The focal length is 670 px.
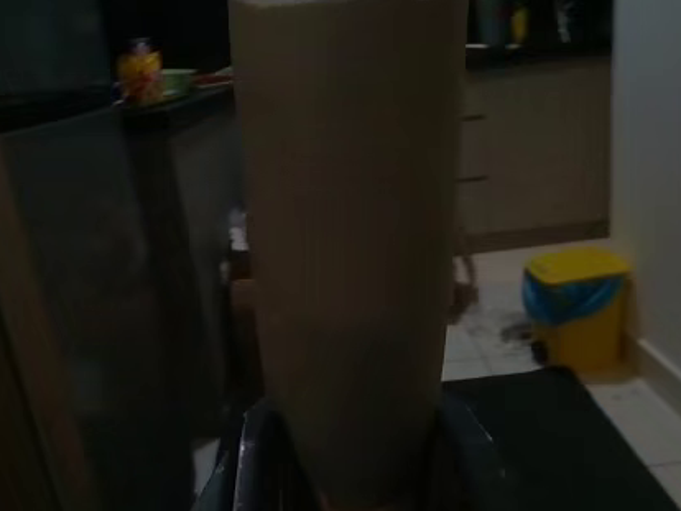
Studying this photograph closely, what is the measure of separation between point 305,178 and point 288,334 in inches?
0.72

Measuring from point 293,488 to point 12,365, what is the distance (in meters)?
0.72

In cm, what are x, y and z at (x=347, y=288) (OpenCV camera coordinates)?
(0.1, 0.4, 7.2)

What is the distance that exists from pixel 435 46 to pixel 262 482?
0.05m

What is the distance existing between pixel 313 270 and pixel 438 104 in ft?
0.07

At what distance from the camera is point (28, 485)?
2.453ft

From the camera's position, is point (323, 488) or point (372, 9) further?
point (323, 488)

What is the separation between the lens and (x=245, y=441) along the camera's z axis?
82 millimetres

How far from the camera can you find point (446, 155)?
71 millimetres

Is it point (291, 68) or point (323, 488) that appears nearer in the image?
point (291, 68)

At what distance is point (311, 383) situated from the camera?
0.08 m

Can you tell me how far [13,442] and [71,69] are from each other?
0.47 m

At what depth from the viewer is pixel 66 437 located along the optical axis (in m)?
0.76

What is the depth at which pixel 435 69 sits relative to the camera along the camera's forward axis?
0.07m

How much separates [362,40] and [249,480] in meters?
0.05

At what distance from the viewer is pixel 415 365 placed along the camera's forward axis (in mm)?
80

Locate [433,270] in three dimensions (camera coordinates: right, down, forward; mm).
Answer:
(10, 2, 75)

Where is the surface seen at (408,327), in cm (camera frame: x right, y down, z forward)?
(0.8, 0.8, 7.6)

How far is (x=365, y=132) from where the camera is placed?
6.6 centimetres

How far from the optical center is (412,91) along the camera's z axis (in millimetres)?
66
